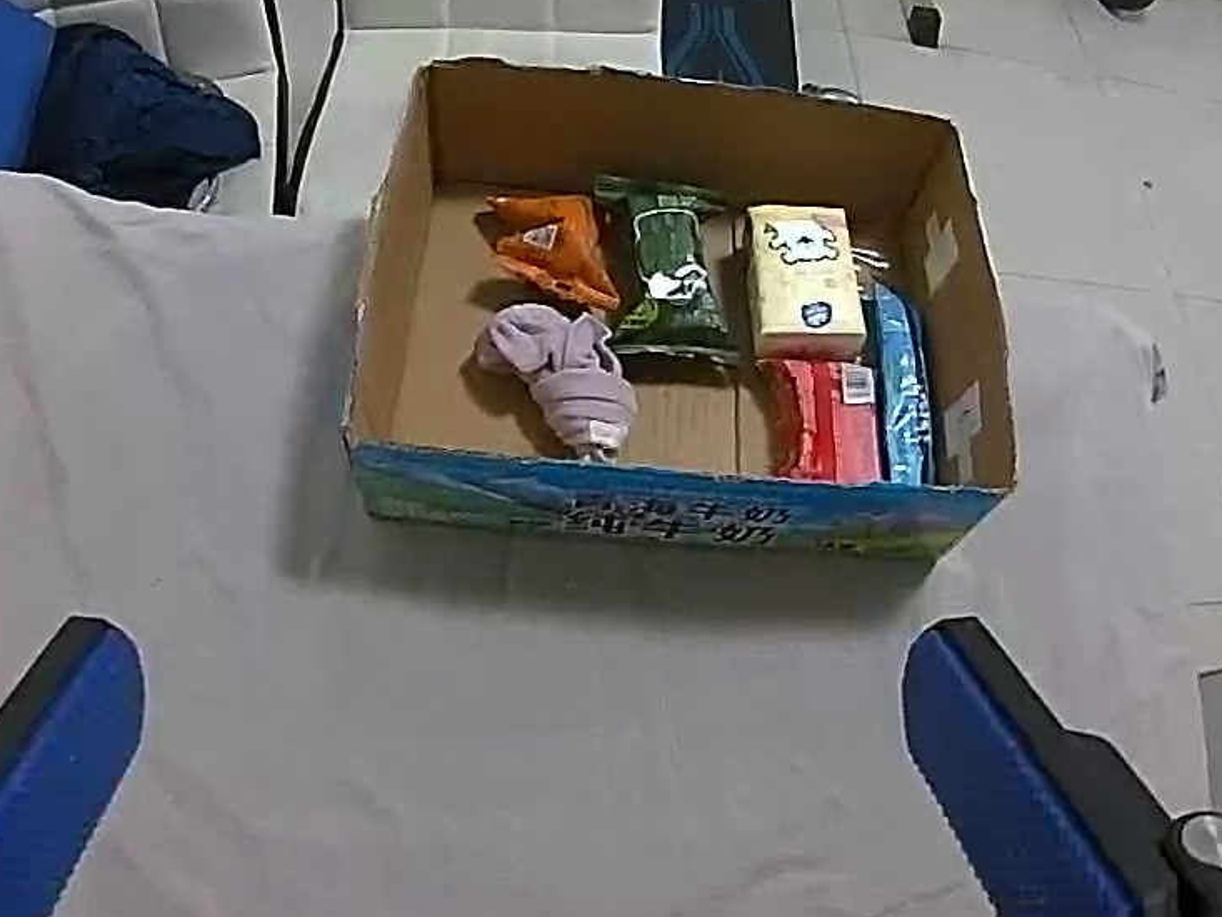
Prompt: The orange snack packet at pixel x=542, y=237 stays where it is. Does the cardboard box at pixel x=440, y=417 need to move up or down in the image to get there?
Response: Up

Prompt: From what you can see, is the orange snack packet too wide to fit between fingers opened to 40mm? Write 1 for yes and 0 for no.
Response: 1

Prompt: So if the orange snack packet at pixel x=542, y=237 were to go to where the lilac cloth at pixel x=570, y=365 is, what's that move in the camera's left/right, up/down and forward/back?
Response: Right: 14mm, then down: 74mm, then back: 38mm

